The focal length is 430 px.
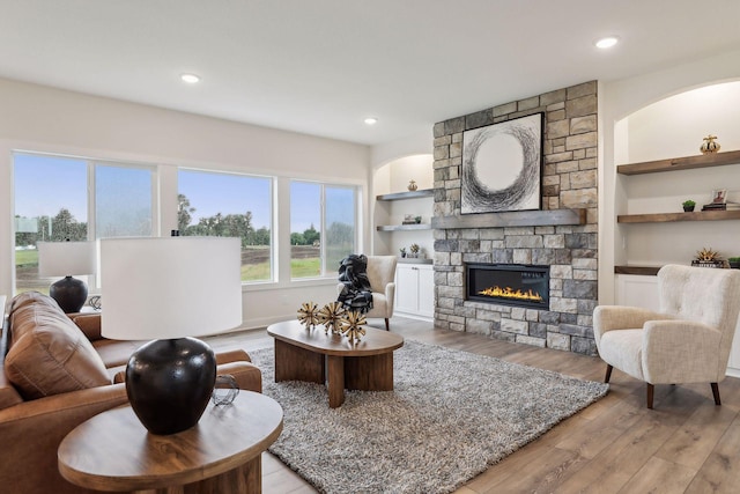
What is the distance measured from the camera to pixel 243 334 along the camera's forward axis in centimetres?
525

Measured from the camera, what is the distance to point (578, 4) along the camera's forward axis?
2812 mm

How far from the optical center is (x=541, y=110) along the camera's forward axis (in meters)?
4.58

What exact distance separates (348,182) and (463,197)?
2.07 metres

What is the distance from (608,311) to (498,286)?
1.85 meters

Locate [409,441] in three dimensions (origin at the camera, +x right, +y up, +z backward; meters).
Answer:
(0.22, -1.07, -2.38)

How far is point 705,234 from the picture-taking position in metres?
4.03

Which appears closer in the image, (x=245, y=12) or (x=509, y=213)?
(x=245, y=12)

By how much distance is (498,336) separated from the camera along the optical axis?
16.4ft

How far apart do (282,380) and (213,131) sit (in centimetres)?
336

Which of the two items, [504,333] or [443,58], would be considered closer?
[443,58]

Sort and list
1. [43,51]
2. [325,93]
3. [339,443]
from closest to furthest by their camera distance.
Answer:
[339,443] → [43,51] → [325,93]

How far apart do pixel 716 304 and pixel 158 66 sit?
471cm

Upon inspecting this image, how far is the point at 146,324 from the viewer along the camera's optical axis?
126 cm

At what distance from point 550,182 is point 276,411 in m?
3.94

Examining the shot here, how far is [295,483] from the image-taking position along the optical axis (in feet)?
6.70

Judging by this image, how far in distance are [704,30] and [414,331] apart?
155 inches

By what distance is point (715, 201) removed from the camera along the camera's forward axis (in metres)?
3.87

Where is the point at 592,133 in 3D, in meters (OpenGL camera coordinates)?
(2.18, 1.11, -4.21)

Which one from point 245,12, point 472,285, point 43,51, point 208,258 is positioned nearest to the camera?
point 208,258

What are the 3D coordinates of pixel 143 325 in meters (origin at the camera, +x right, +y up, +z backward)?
(-0.66, -0.23, -1.26)

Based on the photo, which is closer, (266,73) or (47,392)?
(47,392)

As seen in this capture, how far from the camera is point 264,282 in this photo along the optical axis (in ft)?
19.3
